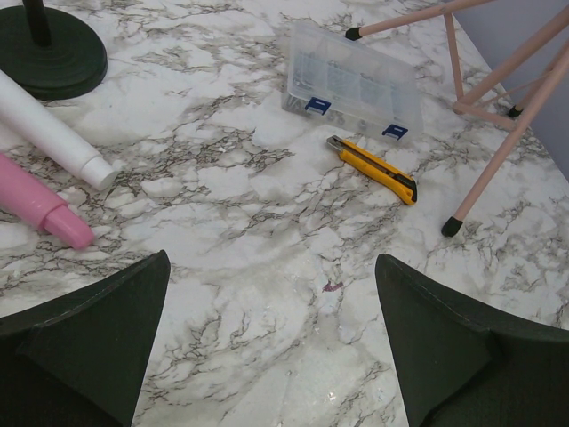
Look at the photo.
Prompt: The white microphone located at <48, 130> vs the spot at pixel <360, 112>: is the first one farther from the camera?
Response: no

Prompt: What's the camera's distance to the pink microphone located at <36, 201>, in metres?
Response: 0.282 metres

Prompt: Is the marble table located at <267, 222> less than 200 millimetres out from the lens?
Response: no

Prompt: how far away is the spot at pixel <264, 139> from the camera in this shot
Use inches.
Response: 17.0 inches

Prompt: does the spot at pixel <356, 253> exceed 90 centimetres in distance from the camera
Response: no

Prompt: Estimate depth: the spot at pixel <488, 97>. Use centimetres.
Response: 68.2 centimetres

